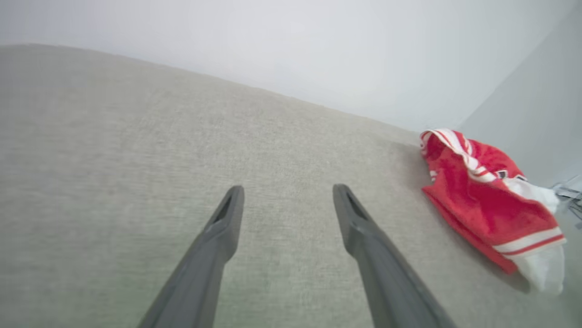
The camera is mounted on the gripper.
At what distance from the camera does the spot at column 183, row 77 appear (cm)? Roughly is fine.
32 cm.
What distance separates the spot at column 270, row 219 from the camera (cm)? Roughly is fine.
Maybe 19 cm.
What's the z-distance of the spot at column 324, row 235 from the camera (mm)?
195 mm or so.
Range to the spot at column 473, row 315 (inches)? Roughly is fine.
It's 7 in away.
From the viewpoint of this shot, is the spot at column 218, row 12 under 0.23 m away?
no
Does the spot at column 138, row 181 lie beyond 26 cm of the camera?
no
